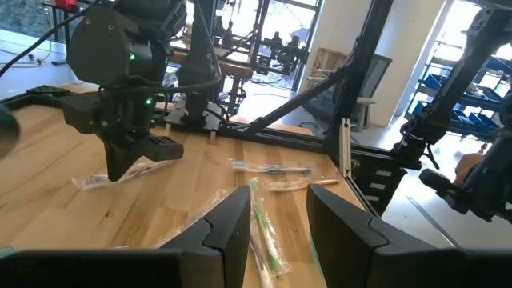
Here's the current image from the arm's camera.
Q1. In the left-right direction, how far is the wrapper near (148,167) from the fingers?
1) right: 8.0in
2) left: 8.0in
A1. 2

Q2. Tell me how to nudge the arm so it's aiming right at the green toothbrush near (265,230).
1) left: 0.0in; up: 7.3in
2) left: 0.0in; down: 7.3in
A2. 2

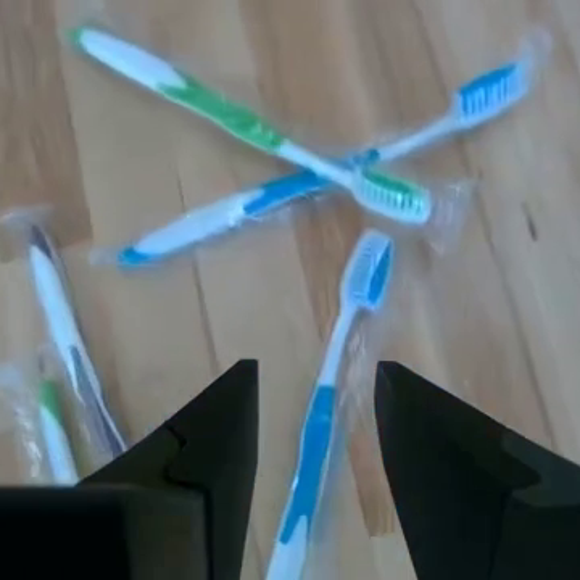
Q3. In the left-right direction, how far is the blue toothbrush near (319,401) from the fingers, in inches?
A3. Right: 0.4in

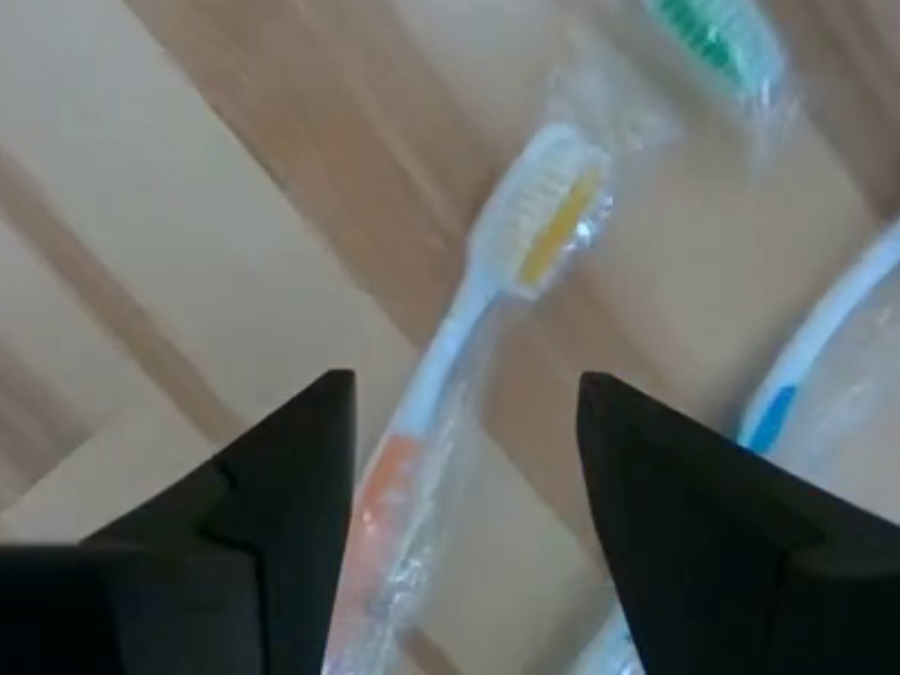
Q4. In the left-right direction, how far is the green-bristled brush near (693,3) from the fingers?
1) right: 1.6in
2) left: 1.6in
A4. 1

